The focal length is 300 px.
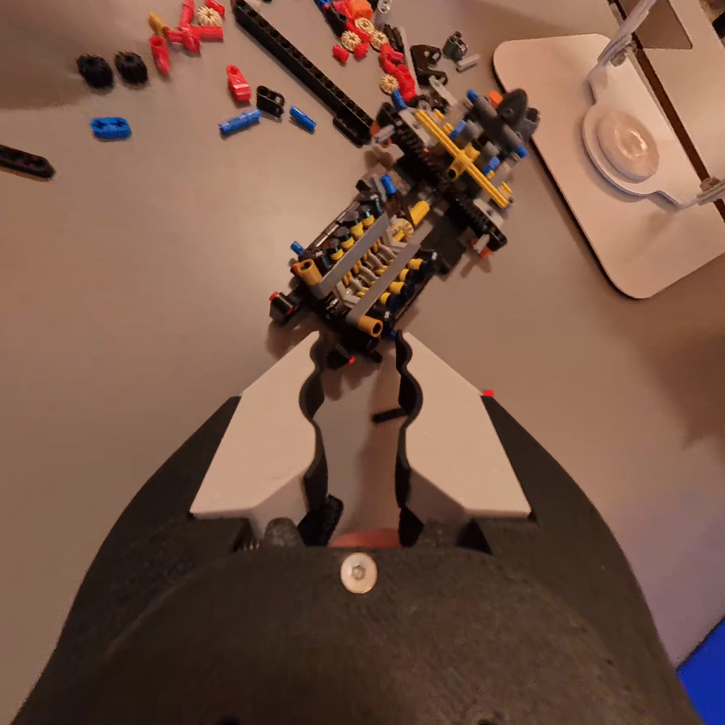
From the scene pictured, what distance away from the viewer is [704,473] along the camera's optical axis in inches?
8.28

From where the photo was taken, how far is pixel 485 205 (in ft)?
0.60

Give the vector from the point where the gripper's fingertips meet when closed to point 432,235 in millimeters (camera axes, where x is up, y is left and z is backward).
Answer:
(59, -41, -25)

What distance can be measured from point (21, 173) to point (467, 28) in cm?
30.6

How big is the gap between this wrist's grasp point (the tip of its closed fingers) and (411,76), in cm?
18.4

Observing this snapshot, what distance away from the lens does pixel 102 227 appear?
0.14 meters

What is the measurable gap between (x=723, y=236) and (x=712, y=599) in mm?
286

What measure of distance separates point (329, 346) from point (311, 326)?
1.4cm

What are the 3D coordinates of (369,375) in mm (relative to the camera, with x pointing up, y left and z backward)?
(-7, -3, -159)

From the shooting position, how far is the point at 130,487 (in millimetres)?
122

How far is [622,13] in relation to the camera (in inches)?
12.11

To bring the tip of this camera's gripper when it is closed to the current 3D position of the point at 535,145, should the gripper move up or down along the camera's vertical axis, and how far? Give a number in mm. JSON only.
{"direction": "up", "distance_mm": 149}

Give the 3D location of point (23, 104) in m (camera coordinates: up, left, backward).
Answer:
(0.117, 0.154, -0.138)

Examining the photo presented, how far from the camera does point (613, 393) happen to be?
7.95 inches

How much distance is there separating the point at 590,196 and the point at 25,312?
0.34 metres

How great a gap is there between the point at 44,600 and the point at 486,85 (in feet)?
1.24

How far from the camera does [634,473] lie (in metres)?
0.19

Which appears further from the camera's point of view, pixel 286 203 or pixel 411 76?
pixel 411 76

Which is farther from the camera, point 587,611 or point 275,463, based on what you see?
point 275,463

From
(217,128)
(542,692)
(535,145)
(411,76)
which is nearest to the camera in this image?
(542,692)

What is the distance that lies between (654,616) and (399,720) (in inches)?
9.45

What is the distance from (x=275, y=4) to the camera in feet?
0.62

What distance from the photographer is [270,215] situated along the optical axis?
0.529 ft

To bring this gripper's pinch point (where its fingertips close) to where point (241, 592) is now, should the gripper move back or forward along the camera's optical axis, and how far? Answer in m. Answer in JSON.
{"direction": "back", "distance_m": 0.105}

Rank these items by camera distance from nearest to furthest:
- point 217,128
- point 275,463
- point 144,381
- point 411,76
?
point 275,463 → point 144,381 → point 217,128 → point 411,76

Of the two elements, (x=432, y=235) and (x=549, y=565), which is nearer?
(x=549, y=565)

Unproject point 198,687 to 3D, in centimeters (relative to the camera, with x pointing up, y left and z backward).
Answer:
(-4.1, 2.1, -3.8)
